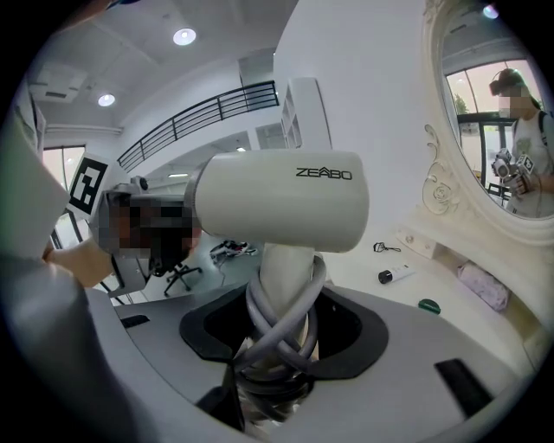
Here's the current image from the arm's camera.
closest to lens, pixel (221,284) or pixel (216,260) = pixel (221,284)
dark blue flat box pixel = can't see any dark blue flat box
